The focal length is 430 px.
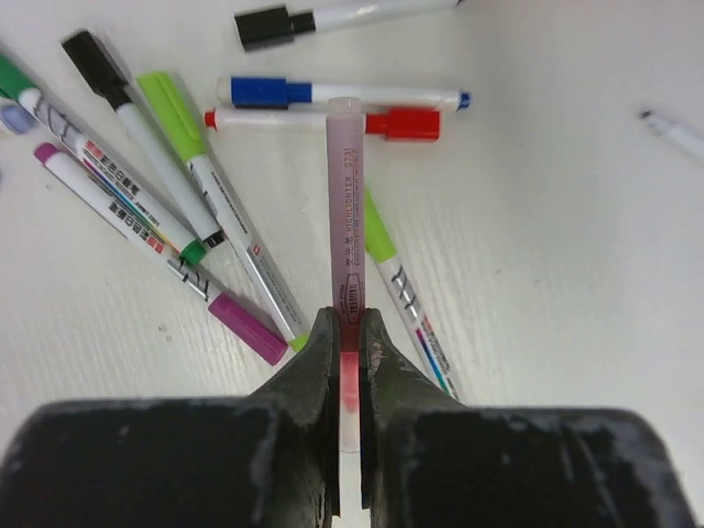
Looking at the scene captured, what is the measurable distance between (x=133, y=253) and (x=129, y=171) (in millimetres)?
37

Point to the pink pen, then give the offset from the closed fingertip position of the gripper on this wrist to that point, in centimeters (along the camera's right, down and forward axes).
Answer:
[345,187], offset (-0.2, -4.2, -1.8)

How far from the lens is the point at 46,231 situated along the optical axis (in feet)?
0.633

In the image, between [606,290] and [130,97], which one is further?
[606,290]

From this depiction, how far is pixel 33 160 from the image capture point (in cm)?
19.0

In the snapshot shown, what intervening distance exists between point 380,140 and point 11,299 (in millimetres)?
185

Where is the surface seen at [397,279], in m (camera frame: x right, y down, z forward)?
(0.018, 0.008, 0.203)

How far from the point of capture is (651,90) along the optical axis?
20.8 cm

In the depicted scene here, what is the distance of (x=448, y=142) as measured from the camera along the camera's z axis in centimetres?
20.3

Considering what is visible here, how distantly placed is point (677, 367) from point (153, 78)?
292 millimetres

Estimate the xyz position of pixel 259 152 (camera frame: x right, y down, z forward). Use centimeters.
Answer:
(-4.6, -5.1, 19.6)

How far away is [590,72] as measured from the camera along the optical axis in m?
0.205

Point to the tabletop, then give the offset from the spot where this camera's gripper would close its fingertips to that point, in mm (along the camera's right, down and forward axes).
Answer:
(550, 275), offset (98, -13, 64)

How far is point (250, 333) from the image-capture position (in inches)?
7.71

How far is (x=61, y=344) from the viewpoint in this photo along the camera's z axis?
7.81 inches

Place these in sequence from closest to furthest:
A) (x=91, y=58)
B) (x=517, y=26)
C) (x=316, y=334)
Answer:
(x=316, y=334) → (x=91, y=58) → (x=517, y=26)

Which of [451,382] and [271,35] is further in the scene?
[451,382]

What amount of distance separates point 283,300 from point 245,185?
0.056 m

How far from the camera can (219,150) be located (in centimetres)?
19.5
